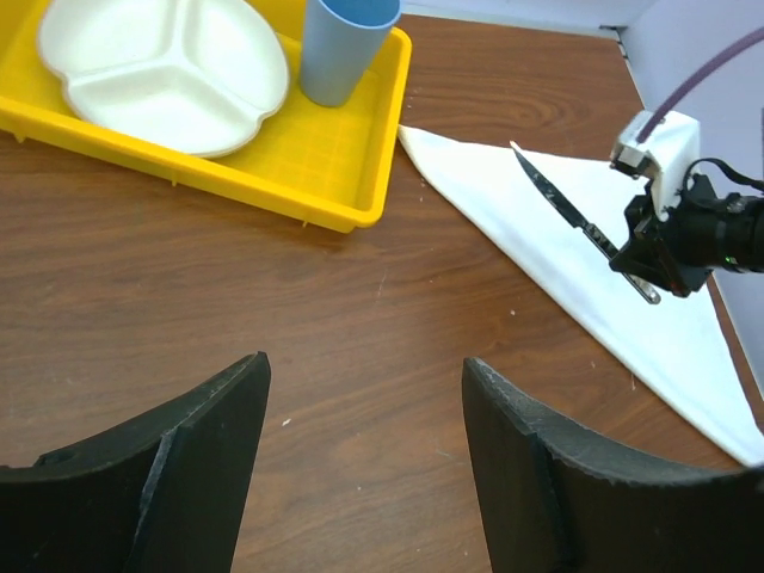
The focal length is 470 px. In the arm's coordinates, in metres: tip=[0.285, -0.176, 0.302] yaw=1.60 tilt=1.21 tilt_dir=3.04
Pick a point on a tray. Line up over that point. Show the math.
Tray: at (359, 179)
Where the gripper would land: (267, 424)
Offset right in the image ≈ 0.076 m
Offset up in the image ≈ 0.258 m
Image right, in the arm's axes = (cos(yaw), sin(yaw)) = (cos(1.60), sin(1.60)) = (-0.029, 1.000)
Image up, in the arm's axes = (-sin(yaw), cos(yaw)) = (-1.000, -0.029)
Move = offset right × image right + offset up × image up = 0.076 × (-0.029, 1.000) + 0.258 × (-1.000, -0.029) = (-0.260, 0.069) m
Goal = tip + move = (0.285, -0.176) + (-0.260, 0.069) = (0.025, -0.107) m
Length of the move = √((-0.260)² + 0.069²) = 0.269 m
Lined up before the move (within 0.02 m)? 0.269 ≥ 0.02, so no
